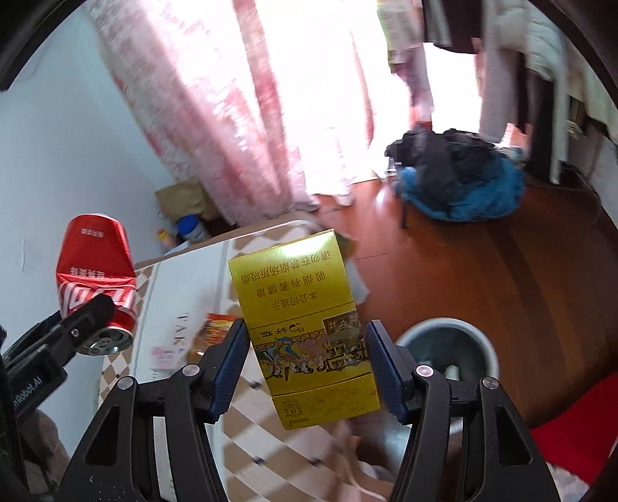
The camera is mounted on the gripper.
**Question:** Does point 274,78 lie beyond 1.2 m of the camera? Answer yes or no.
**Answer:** no

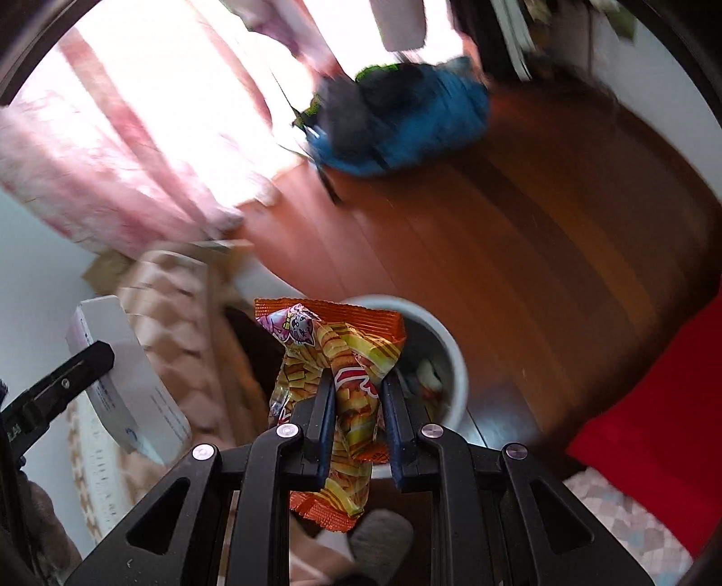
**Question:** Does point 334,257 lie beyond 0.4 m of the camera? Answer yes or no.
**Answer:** yes

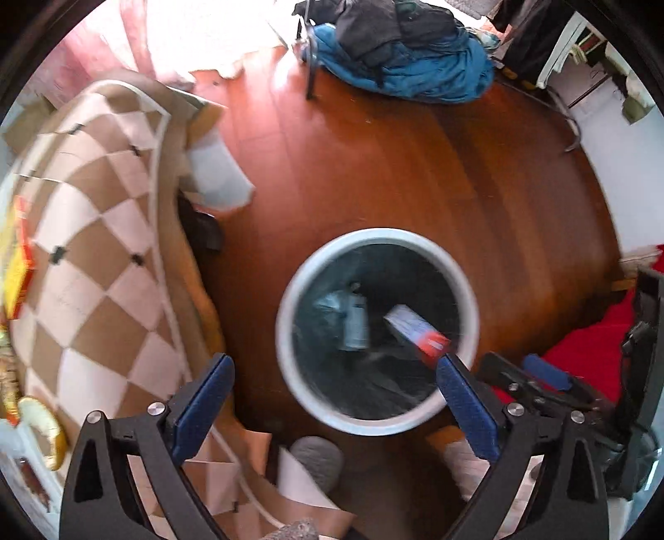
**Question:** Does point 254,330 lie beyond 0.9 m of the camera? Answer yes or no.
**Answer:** no

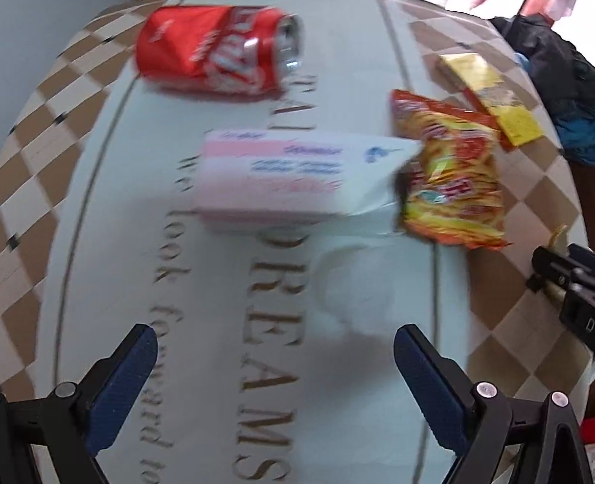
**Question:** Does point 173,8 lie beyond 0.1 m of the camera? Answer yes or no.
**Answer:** yes

